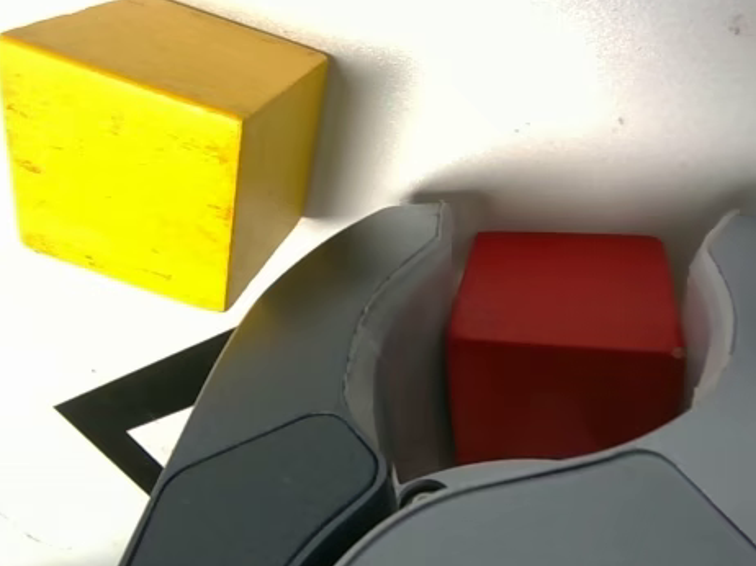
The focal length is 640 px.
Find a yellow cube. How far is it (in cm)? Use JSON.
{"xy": [162, 120], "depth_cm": 9.8}
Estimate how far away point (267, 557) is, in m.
0.06
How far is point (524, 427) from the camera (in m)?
0.12
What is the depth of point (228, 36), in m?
0.12
